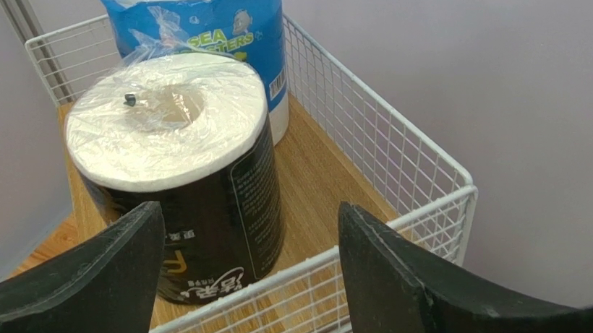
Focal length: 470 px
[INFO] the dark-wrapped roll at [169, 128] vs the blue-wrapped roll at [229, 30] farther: blue-wrapped roll
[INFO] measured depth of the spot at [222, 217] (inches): 8
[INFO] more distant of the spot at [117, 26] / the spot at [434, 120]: spot at [434, 120]
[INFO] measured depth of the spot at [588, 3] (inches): 15
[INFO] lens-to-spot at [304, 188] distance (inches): 12
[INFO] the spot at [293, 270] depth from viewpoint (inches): 8
